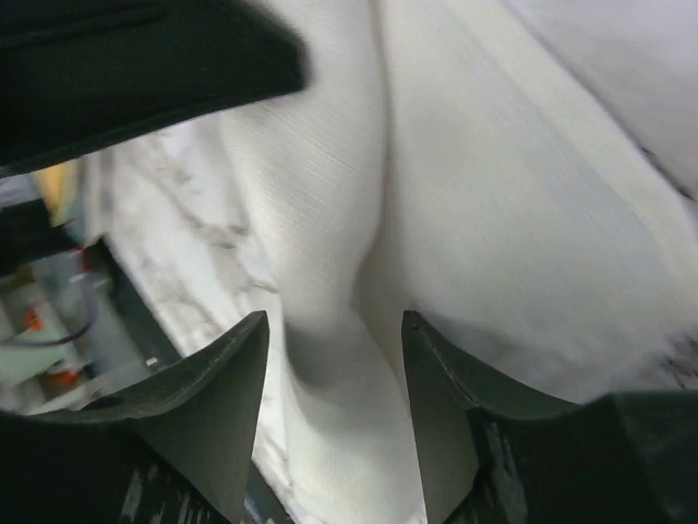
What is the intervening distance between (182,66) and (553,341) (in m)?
0.118

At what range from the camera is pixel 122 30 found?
94 millimetres

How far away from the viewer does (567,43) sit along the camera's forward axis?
0.088 metres

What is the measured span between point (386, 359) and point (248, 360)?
0.212ft

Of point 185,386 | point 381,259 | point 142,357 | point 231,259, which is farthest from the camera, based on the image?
point 142,357

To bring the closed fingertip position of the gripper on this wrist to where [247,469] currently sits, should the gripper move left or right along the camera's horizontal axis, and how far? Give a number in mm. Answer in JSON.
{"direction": "left", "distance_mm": 23}

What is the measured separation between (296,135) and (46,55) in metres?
0.060

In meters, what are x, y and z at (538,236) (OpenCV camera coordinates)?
(0.047, -0.007, 0.108)

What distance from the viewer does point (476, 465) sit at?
0.206 feet

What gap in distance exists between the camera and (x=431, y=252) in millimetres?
135

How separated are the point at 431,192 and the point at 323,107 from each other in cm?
4.0

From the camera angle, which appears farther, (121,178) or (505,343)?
(121,178)

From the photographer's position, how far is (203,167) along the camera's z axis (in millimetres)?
223

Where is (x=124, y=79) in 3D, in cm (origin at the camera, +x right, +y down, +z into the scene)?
(-5.2, -4.3, 9.8)

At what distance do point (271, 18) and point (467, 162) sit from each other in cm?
6.4

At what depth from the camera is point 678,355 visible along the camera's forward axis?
95mm

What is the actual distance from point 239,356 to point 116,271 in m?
0.398

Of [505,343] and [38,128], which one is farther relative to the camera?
[505,343]

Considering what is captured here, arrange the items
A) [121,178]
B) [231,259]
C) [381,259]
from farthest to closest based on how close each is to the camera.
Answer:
[121,178] > [231,259] > [381,259]

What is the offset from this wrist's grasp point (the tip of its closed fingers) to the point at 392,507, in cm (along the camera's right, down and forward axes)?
(2.2, 7.6, 1.9)

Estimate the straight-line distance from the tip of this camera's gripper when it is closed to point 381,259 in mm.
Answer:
27

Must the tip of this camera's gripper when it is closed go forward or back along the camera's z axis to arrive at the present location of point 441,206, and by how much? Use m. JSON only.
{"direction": "back", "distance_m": 0.023}

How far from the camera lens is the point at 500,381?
3.31 inches

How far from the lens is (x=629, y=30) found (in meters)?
0.080

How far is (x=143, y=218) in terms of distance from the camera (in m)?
0.323

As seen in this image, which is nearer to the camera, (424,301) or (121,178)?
(424,301)

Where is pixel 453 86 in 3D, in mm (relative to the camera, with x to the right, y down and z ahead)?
(26, -46, 110)
